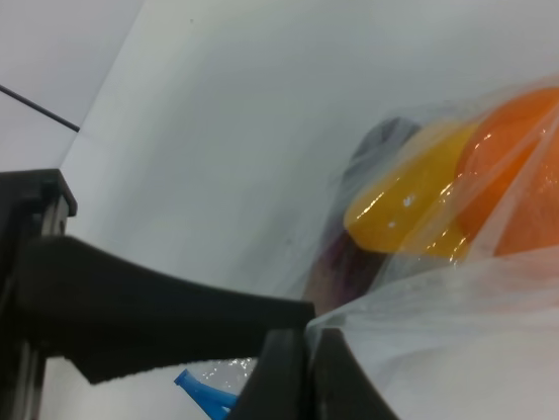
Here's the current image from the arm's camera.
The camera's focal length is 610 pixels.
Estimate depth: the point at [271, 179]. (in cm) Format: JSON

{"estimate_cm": 46.5}

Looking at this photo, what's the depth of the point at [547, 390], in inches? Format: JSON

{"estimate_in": 10.8}

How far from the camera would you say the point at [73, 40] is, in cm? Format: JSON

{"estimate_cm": 71.9}

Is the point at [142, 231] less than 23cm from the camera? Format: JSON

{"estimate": false}

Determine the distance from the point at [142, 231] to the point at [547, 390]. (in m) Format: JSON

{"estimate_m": 0.379}

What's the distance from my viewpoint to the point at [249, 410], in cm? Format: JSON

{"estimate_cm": 8.7}

